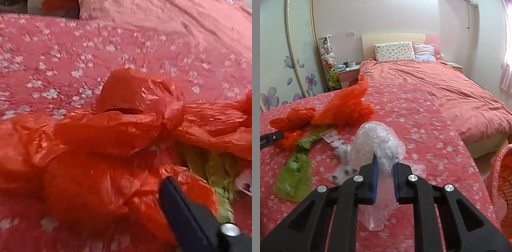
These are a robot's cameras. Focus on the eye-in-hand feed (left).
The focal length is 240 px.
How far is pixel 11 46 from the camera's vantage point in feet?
0.80

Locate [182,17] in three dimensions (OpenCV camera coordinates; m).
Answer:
(0.328, -0.578, 1.225)

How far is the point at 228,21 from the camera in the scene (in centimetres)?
148.8

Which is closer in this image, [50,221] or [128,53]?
[50,221]

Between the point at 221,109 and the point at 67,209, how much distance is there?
0.17 metres

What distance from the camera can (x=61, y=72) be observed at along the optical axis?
0.23 m

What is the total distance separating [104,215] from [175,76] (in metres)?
0.21

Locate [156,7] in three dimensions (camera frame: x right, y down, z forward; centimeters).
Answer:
(19.3, -64.8, 123.7)

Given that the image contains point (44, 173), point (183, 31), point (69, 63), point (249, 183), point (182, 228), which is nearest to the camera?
point (182, 228)

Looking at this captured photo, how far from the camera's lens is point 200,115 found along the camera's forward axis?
0.20 meters

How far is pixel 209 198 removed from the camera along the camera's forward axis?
13.7 centimetres

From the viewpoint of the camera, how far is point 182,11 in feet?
4.34

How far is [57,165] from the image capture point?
0.13 meters

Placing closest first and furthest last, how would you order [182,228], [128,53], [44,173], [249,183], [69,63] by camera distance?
1. [182,228]
2. [44,173]
3. [249,183]
4. [69,63]
5. [128,53]

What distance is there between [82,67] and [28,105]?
79 mm

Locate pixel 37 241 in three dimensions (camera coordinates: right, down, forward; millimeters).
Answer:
(-48, 69, 125)

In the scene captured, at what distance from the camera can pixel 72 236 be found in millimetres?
133

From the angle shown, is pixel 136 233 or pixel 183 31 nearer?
pixel 136 233

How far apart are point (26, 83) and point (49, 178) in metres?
0.12

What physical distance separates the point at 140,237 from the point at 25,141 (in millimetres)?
96

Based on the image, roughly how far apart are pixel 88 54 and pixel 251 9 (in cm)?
285.1

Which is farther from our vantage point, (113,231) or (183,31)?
(183,31)

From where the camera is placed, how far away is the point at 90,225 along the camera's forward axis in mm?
134
